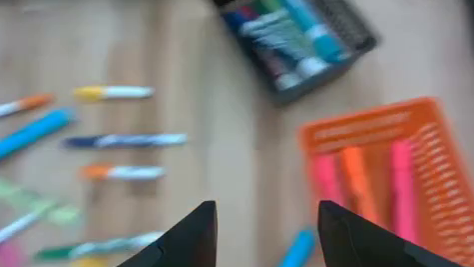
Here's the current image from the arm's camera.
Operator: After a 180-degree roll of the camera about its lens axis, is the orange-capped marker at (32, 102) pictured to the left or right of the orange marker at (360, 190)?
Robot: Right
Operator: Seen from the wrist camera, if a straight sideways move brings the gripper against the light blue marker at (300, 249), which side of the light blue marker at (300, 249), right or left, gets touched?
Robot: Left
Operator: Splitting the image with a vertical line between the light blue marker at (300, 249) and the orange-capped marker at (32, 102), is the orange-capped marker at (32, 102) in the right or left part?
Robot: Left
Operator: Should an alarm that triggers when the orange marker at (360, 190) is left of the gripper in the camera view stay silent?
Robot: Yes
